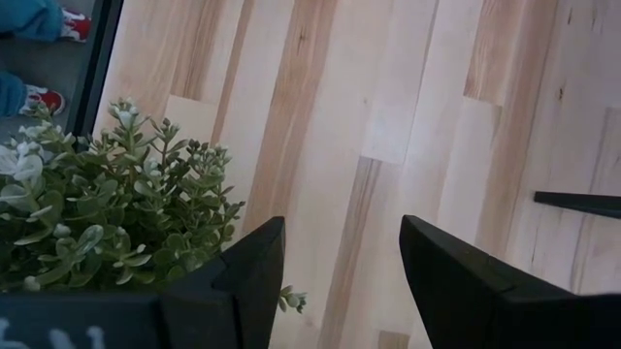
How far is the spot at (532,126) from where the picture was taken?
31.2cm
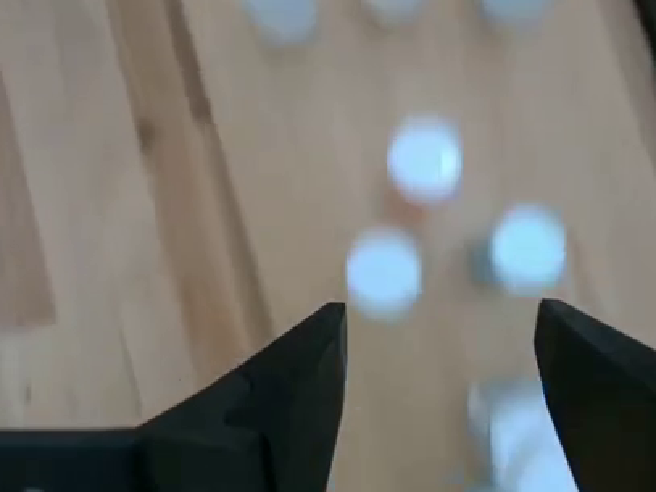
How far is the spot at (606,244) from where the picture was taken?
37.3cm
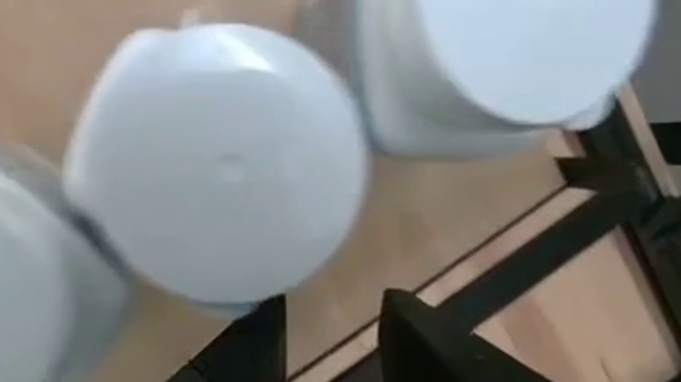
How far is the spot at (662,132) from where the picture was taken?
38.2cm
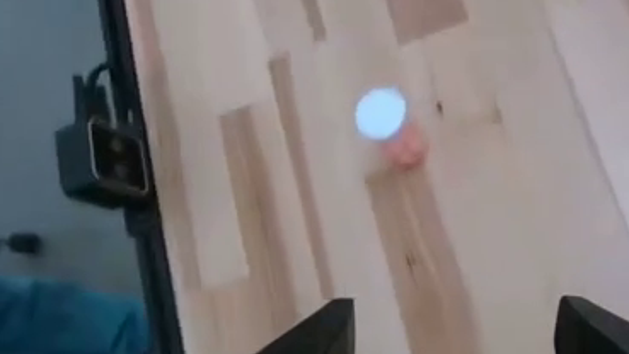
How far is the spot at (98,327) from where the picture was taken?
118.7cm
